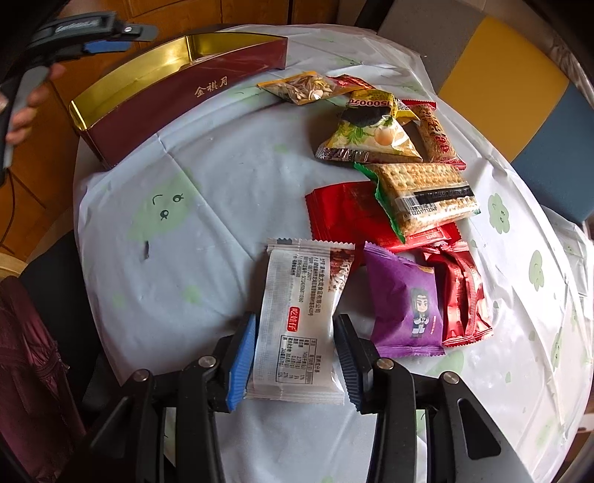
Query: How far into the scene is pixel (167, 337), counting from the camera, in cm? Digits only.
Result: 11.3
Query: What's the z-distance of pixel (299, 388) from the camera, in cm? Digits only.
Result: 9.6
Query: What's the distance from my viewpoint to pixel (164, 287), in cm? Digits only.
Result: 12.3
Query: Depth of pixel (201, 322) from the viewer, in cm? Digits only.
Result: 11.8
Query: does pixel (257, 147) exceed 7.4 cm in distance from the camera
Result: yes
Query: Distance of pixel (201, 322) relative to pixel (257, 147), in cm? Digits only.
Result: 13.8
